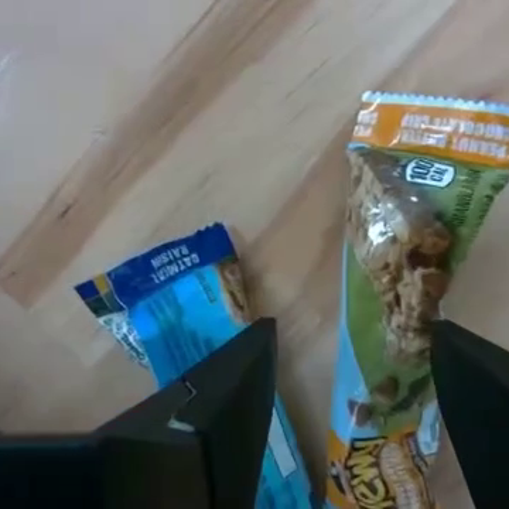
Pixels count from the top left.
Input: What's the z-distance of the blue bar located at x=174, y=306 from the camera? Answer in a sentence.
Output: Measured from the camera, the blue bar located at x=174, y=306 is 120 mm away.
Input: To aim straight at the blue bar located at x=174, y=306, how far up or down in the end effector's frame should the gripper travel? Answer in a sentence.
Output: Aligning the fingers with the blue bar located at x=174, y=306, as seen in the wrist camera, takes a vertical move of 3 mm up.
Input: Say whether the arm needs to shift left or right to align with the blue bar located at x=174, y=306. Answer in a sentence.
Output: Horizontally, the blue bar located at x=174, y=306 is offset from the gripper to the left.
